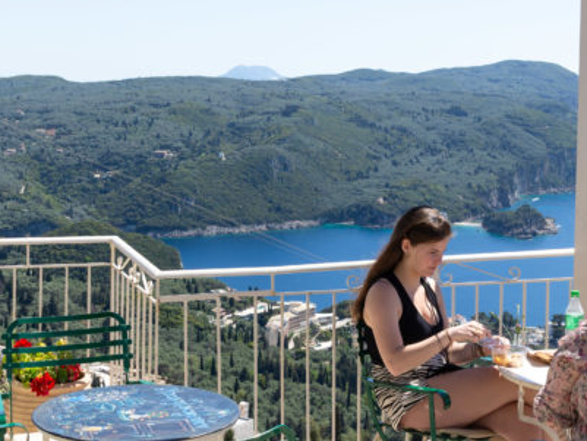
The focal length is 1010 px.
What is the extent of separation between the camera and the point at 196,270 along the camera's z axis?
4881 mm

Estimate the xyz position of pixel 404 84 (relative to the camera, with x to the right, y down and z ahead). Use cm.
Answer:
(199, -244, 1809)

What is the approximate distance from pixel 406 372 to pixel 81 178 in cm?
1188

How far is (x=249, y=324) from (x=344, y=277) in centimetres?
64

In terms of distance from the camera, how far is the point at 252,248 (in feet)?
45.1

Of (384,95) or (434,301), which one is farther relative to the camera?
(384,95)

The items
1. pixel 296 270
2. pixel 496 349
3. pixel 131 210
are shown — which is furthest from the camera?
pixel 131 210

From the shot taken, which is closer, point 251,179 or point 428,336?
point 428,336

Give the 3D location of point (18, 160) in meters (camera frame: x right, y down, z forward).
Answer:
(-4.07, -0.89, 14.89)

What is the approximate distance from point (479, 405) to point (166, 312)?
249cm

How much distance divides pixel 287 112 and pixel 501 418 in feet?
43.6

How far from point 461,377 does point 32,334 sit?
183cm

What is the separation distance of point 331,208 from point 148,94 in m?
4.96

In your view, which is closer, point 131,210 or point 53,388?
point 53,388

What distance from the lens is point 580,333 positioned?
3145mm

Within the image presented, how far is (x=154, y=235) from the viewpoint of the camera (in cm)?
1466

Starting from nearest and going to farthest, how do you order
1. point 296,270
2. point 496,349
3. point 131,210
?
point 496,349 → point 296,270 → point 131,210

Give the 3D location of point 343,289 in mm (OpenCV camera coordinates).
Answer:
(239, 329, 4908)

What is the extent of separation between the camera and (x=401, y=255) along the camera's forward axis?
4.11m

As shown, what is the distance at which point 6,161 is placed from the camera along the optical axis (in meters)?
14.7

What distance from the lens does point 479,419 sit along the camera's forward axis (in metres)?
3.99

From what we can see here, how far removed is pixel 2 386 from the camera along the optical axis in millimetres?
8484

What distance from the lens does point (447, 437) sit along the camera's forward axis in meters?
3.97
